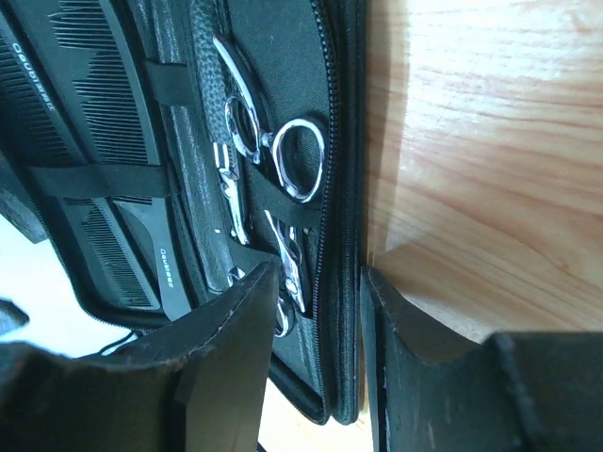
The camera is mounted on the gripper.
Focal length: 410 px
Tell me how far into the scene point 15,21 sits, measured from the camera. In cm, please.
Answer: 18.7 centimetres.
farther from camera: point 39,216 or point 462,95?
Answer: Point 39,216.
what's the real distance point 559,249 to point 498,243
In cm, please.
Answer: 1.5 centimetres.
